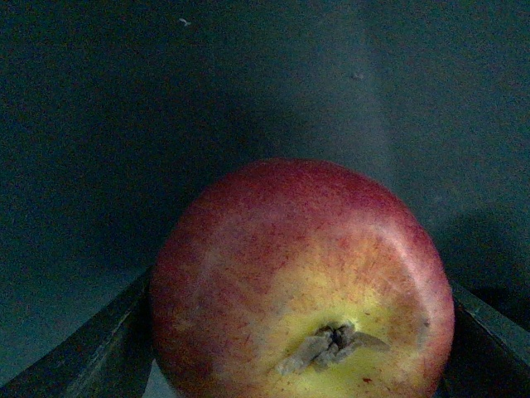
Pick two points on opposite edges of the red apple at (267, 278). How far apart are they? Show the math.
True span ≈ 6.6 cm
Edge pixels: (152, 278), (446, 278)
Apparent span = 446 - 152 = 294 px
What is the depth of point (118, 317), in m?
0.073
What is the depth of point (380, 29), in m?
0.146
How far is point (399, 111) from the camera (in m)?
0.143
